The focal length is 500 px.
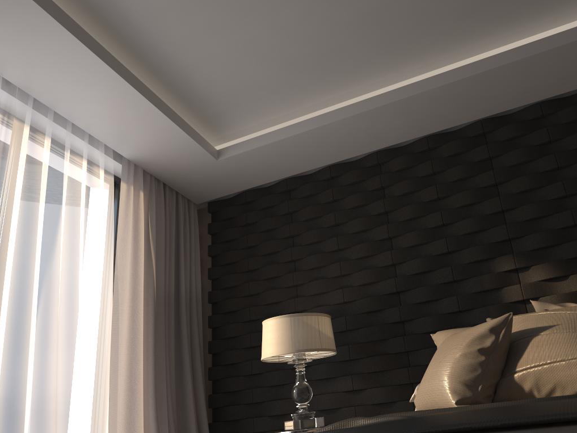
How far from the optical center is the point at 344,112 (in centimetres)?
335

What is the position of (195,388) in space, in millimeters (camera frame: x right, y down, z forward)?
(-692, 1289, 3861)

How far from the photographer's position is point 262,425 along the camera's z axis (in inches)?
142

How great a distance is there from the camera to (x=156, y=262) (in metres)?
3.80

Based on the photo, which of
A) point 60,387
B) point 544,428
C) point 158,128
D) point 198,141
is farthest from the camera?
point 198,141

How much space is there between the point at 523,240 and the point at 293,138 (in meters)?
1.70

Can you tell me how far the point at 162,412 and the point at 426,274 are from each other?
1.98 m

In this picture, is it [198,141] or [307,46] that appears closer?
[307,46]

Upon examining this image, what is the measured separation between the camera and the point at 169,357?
3.69 metres

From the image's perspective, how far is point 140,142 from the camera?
11.5 ft

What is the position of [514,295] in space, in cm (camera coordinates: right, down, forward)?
(140, 49, 298)

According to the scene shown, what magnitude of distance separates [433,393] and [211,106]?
234 cm

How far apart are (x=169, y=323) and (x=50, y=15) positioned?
7.22ft

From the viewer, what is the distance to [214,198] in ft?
14.6

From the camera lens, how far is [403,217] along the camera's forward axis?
3510mm

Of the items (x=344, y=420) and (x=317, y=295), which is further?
(x=317, y=295)

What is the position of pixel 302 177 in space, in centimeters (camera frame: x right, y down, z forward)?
(11, -32, 408)

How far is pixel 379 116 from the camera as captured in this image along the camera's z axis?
3.34 meters

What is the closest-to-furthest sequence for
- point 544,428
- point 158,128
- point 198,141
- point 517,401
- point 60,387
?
point 544,428, point 517,401, point 60,387, point 158,128, point 198,141

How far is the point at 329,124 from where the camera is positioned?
3404 millimetres

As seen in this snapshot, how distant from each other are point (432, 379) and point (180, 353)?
222 cm

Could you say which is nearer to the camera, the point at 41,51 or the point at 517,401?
the point at 517,401

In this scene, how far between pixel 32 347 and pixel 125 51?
165cm
